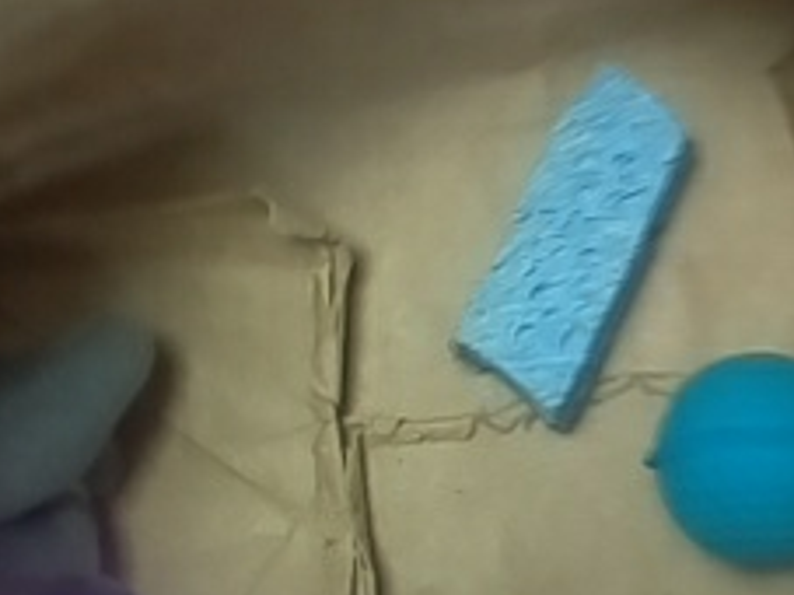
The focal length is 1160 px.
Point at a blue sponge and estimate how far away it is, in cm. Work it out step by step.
Pixel: (540, 323)
Opposite edges: (512, 383), (652, 97)
Size in pixels = √((652 - 512)² + (383 - 97)²) = 318 px
Physical size ≈ 6.5 cm
Depth = focal length · physical size / size in pixels = 1160 · 6.5 / 318 = 23.7 cm
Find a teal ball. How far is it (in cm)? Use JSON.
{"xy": [757, 460], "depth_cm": 22.6}
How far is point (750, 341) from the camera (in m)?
0.25
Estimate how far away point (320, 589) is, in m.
0.24
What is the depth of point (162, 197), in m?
0.25
